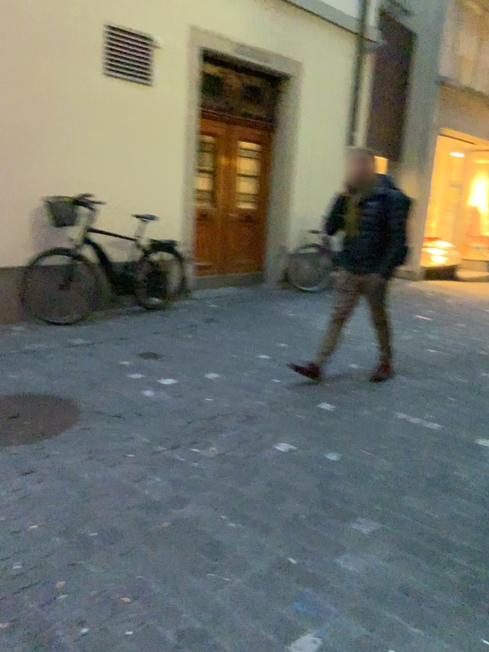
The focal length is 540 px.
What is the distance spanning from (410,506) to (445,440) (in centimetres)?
82

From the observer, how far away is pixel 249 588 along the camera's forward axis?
1800 millimetres

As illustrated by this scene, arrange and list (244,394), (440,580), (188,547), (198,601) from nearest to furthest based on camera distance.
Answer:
(198,601)
(440,580)
(188,547)
(244,394)

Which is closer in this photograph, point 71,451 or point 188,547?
point 188,547

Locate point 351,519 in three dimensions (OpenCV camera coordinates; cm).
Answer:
(44, 81, 220)

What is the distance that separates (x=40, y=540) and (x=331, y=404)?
6.54ft

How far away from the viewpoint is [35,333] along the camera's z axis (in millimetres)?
4695

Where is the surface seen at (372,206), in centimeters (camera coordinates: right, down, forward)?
(88, -77, 371)

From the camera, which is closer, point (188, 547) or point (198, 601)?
point (198, 601)

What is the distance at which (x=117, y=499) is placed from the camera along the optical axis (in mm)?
2318

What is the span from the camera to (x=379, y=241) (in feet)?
12.5

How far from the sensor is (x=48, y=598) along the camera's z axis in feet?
5.71

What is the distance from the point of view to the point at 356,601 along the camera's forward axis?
1.75 metres

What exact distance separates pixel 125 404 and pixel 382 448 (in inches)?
61.1

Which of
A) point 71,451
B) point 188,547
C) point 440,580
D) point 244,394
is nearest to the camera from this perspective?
point 440,580

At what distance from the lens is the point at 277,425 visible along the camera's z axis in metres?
3.15

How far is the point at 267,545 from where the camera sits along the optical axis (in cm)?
202

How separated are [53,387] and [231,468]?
157 centimetres

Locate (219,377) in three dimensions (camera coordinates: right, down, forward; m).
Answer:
(-0.18, 0.42, 3.94)

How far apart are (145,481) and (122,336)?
246 cm

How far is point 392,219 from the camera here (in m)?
3.80

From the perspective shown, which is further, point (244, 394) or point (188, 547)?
point (244, 394)

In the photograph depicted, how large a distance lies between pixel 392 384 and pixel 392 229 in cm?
112
